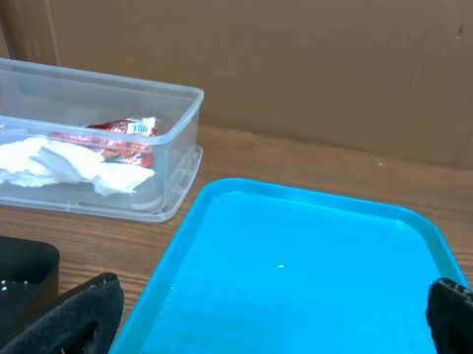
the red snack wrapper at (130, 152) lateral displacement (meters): 0.147 left
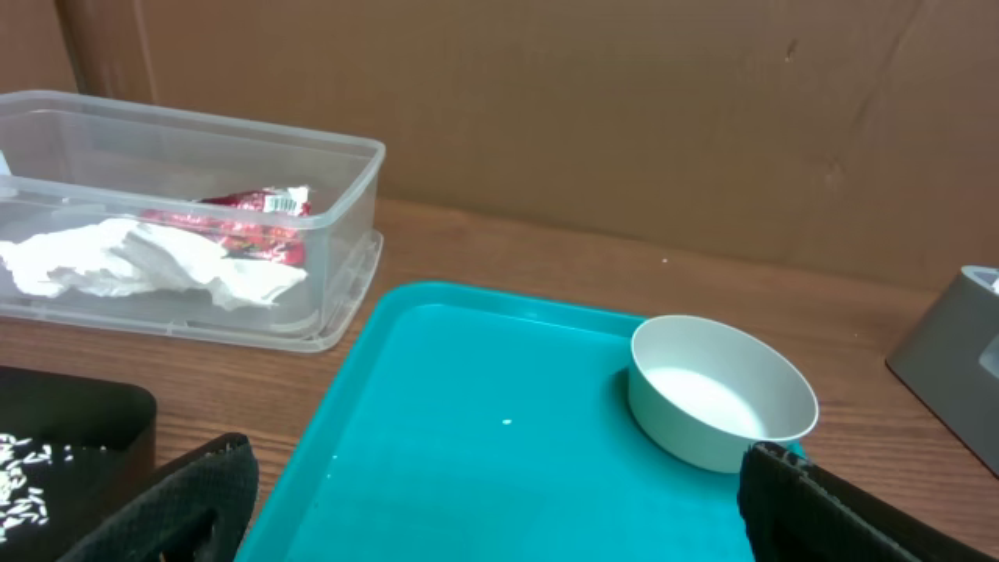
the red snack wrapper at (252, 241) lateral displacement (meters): 0.158 left
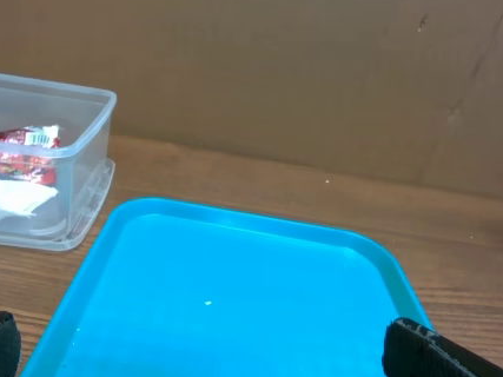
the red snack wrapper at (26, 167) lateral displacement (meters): 0.149 left
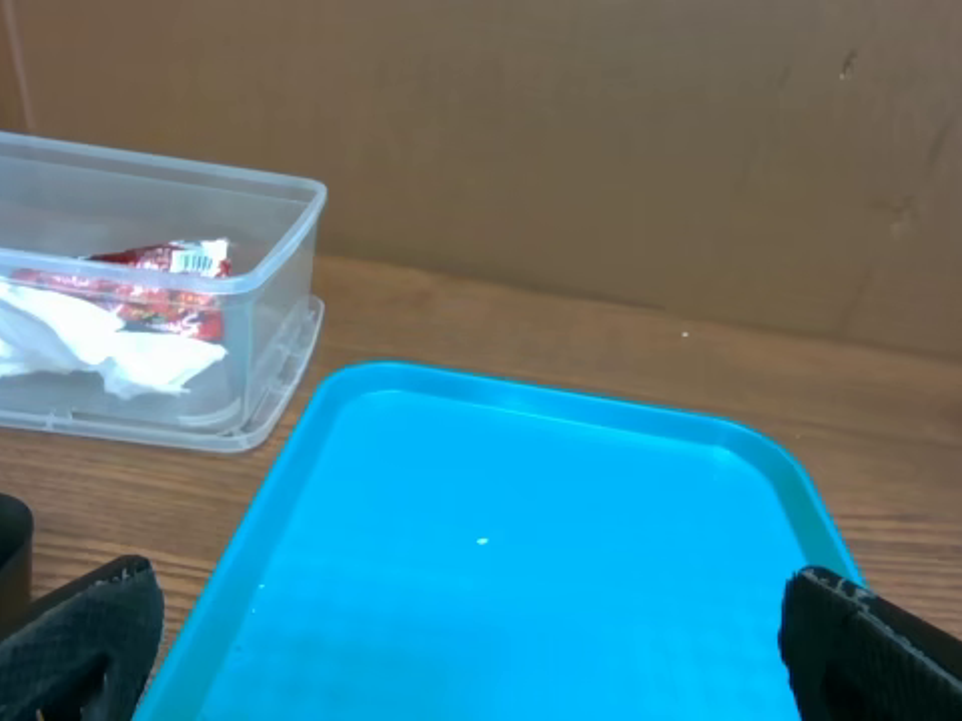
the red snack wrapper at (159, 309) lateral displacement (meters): 0.156 left
